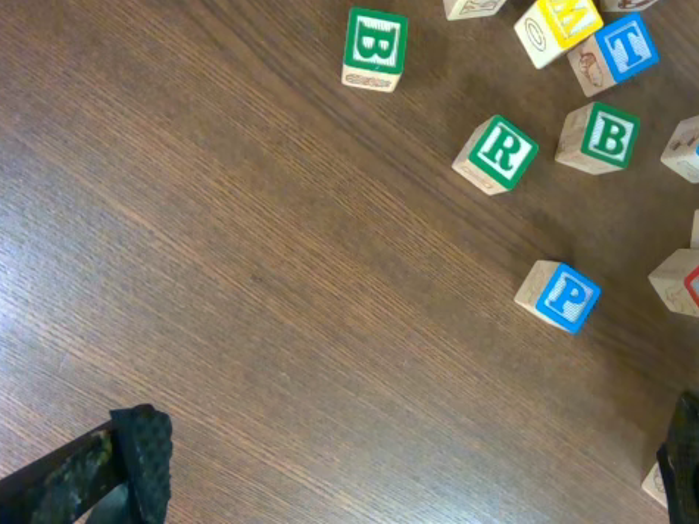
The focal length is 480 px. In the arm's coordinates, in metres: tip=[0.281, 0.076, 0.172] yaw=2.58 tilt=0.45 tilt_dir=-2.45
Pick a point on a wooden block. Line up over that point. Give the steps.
Wooden block: at (696, 286)
Going straight down, the gripper lands at: (354, 308)
Error right in the picture ≈ 0.197 m
Error up in the picture ≈ 0.017 m
Picture right, in the arm's axes = (cos(yaw), sin(yaw)) = (cos(2.58), sin(2.58)) = (-0.846, 0.533)
Picture up, in the arm's axes = (-sin(yaw), cos(yaw)) = (-0.533, -0.846)
Move = error right × picture right + error up × picture up = 0.197 × (-0.846, 0.533) + 0.017 × (-0.533, -0.846) = (-0.176, 0.091) m
Target = tip + move = (0.281, 0.076) + (-0.176, 0.091) = (0.105, 0.167) m
Length of the move = √((-0.176)² + 0.091²) = 0.198 m
Lined up before the move (within 0.02 m)? 0.198 ≥ 0.02, so no
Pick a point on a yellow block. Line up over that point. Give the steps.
Yellow block: at (583, 18)
Going straight down, the gripper lands at: (354, 308)
Error right in the picture ≈ 0.120 m
Error up in the picture ≈ 0.162 m
Picture right, in the arm's axes = (cos(yaw), sin(yaw)) = (cos(2.58), sin(2.58)) = (-0.846, 0.533)
Picture up, in the arm's axes = (-sin(yaw), cos(yaw)) = (-0.533, -0.846)
Move = error right × picture right + error up × picture up = 0.120 × (-0.846, 0.533) + 0.162 × (-0.533, -0.846) = (-0.188, -0.073) m
Target = tip + move = (0.281, 0.076) + (-0.188, -0.073) = (0.093, 0.003) m
Length of the move = √((-0.188)² + (-0.073)²) = 0.202 m
Lined up before the move (within 0.02 m)? 0.202 ≥ 0.02, so no
